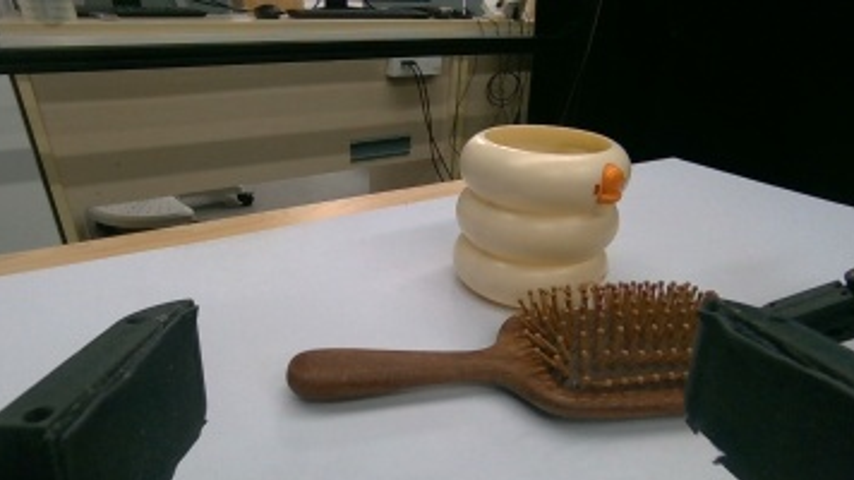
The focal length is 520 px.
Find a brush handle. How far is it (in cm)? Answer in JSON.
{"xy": [334, 373], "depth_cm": 24.1}
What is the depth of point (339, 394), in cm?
24.4
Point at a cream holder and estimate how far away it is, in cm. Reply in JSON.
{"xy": [545, 174], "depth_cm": 28.2}
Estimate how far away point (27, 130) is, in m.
1.14
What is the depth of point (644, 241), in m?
0.43
